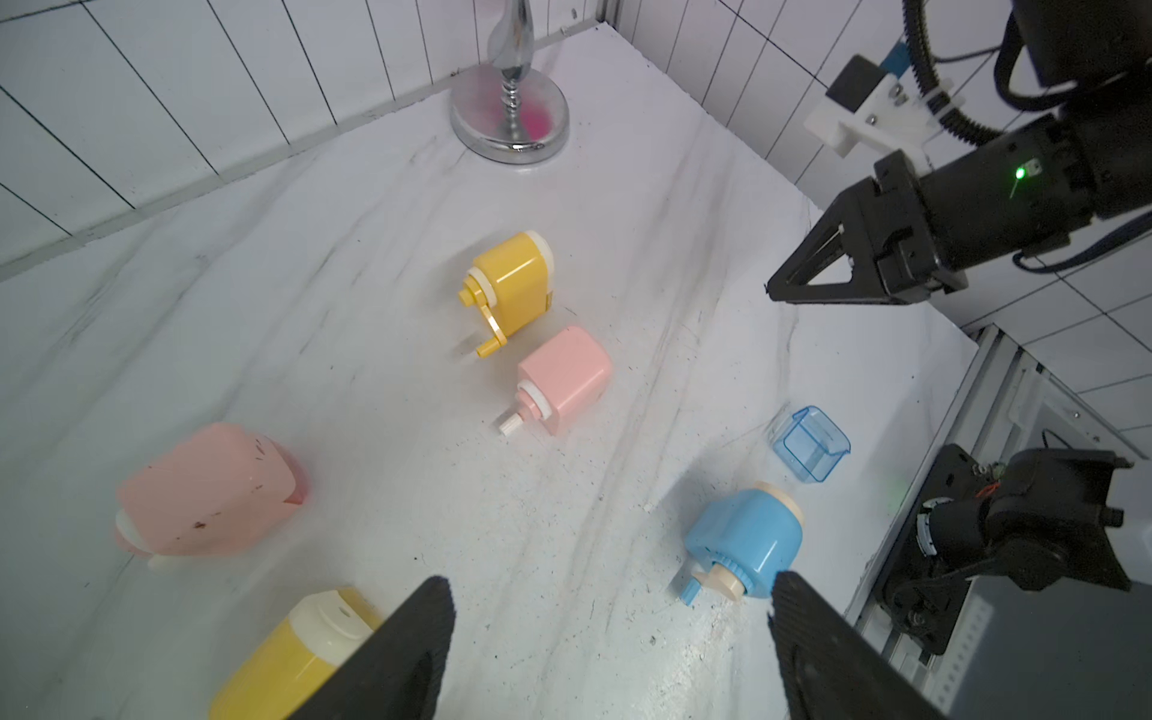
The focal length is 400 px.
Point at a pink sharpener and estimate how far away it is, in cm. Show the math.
Position in the image: (566, 373)
Edges: (502, 432), (599, 344)
Apparent span = √((599 − 502)² + (432 − 344)²) = 131 px
Real span ≈ 11.3 cm
Depth = focal length × real span / apparent span = 400 × 11.3 / 131 = 34.5 cm
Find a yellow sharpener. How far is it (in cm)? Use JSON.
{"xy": [510, 273], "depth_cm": 34.1}
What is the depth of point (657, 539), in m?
0.36
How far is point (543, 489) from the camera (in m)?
0.35
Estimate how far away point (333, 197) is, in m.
0.42
